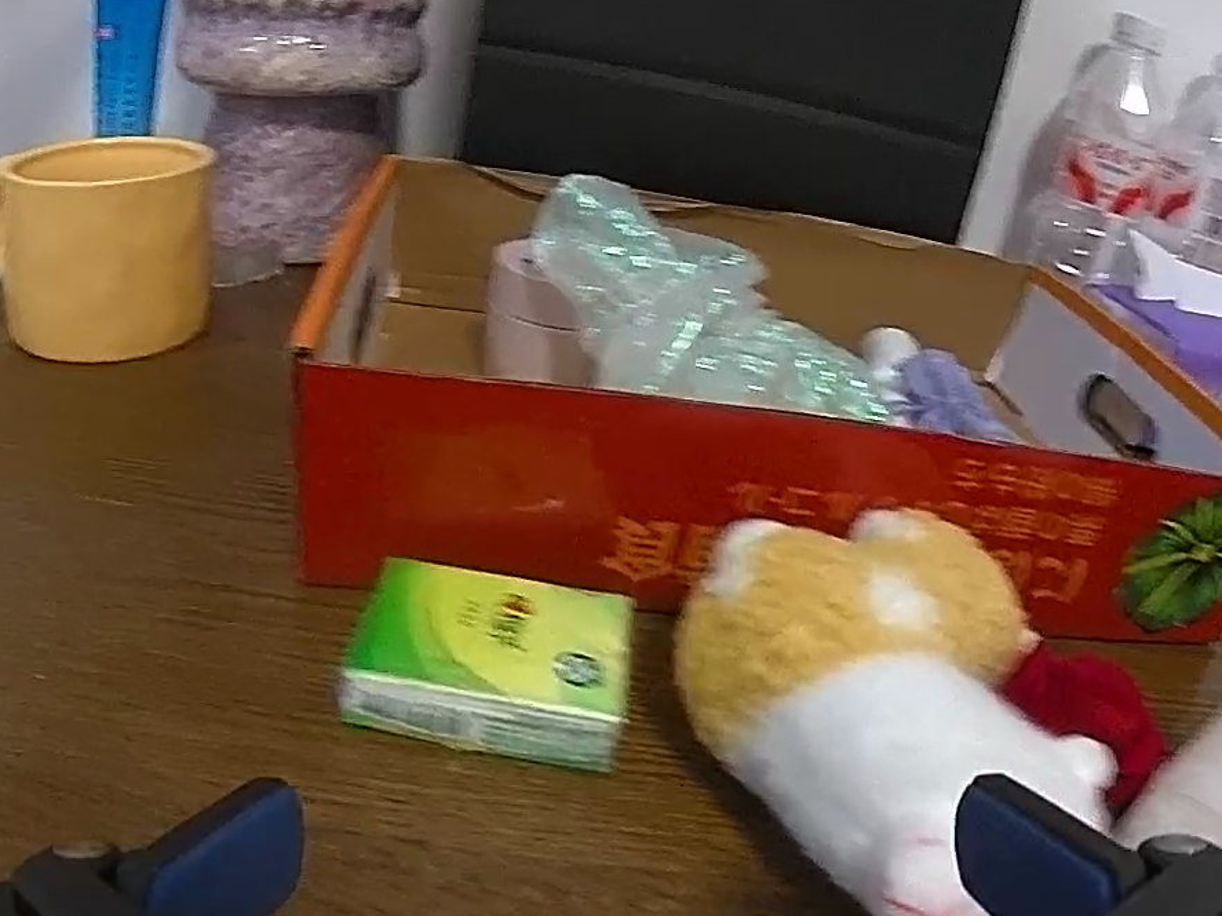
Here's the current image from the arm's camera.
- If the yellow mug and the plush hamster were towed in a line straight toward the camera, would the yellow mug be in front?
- No.
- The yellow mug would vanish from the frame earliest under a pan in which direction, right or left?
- Right.
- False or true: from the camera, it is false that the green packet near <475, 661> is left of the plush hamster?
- False.
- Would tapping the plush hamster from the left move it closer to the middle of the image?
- No.
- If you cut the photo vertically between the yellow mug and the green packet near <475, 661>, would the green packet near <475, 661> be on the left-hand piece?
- No.
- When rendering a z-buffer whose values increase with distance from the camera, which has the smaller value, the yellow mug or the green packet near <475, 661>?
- The green packet.
